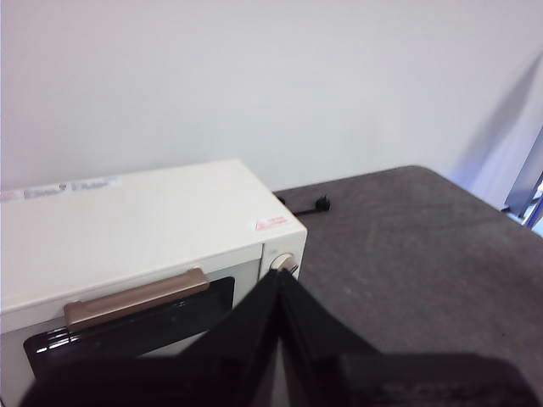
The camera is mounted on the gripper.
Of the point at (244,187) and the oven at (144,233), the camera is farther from the point at (244,187).
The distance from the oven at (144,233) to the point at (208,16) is forty-two centimetres.
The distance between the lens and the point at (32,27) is fifty-five centimetres.
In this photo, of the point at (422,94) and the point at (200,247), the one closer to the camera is the point at (200,247).
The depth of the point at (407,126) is one hundred seven centimetres.
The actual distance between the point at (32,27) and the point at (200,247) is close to forty-two centimetres.
